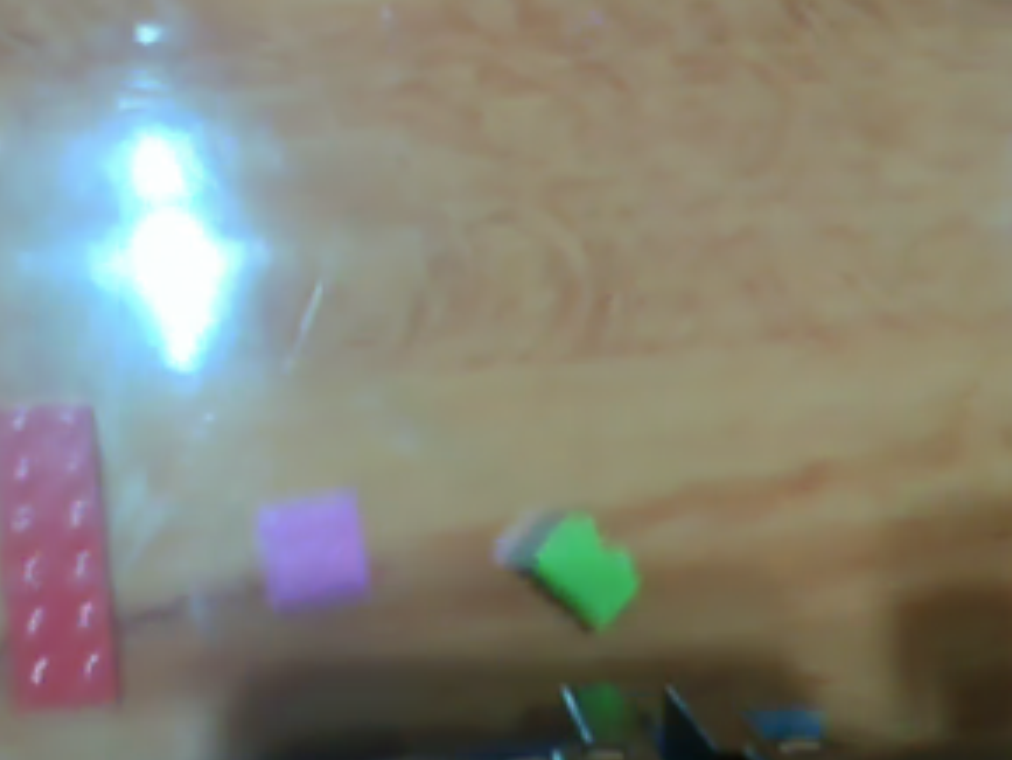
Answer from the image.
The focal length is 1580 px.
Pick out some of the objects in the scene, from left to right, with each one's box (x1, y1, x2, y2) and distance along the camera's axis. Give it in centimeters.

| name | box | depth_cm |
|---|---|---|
| purple lego brick | [256, 490, 368, 613] | 24.9 |
| green lego brick | [532, 515, 641, 630] | 24.9 |

